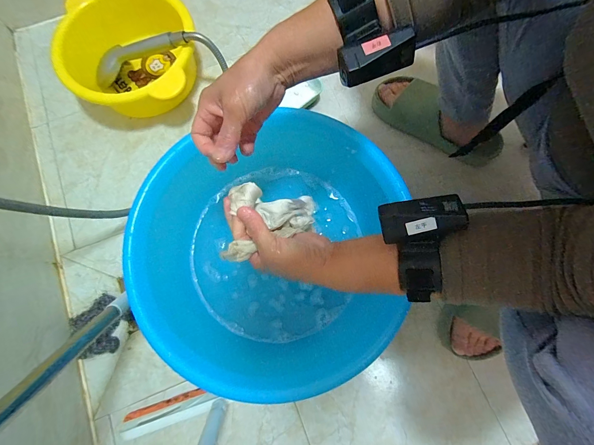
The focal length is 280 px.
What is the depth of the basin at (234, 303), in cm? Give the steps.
Endpoints: (280, 107), (280, 403)
Actual size ~ 48.0 cm
Apparent size = 403 - 107 = 296 px
Distance = focal length * actual size / apparent size = 280 * 48.0 / 296 = 45.4 cm
